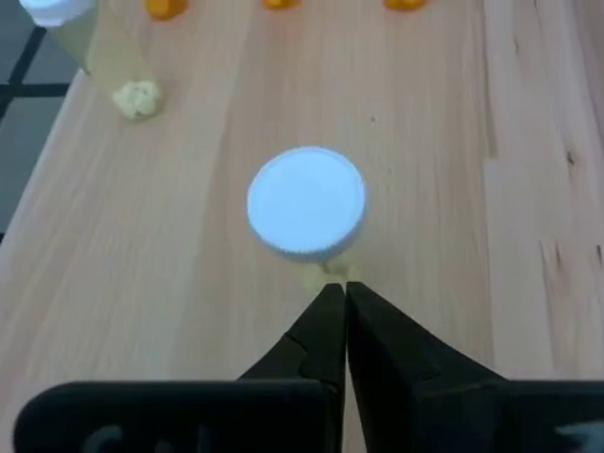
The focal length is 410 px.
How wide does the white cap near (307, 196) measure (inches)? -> roughly 1.0 inches
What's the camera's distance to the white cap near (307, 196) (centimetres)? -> roughly 8.9 centimetres
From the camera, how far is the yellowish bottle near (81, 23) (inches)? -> roughly 5.6 inches
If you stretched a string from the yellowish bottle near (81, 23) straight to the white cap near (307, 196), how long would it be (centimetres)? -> roughly 11.6 centimetres
